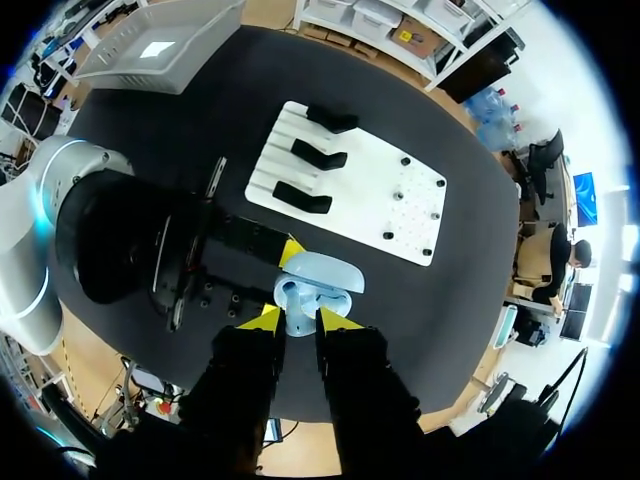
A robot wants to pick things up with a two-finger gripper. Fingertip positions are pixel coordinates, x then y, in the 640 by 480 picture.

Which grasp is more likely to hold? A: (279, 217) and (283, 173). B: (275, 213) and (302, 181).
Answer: A

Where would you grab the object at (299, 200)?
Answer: [[265, 191], [332, 212]]

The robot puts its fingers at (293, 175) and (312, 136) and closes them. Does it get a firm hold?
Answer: Yes

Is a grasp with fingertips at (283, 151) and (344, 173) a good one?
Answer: Yes

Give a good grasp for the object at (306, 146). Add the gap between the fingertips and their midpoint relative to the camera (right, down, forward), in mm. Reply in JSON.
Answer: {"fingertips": [[309, 173], [320, 145]], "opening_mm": 41, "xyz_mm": [10, -94, 258]}

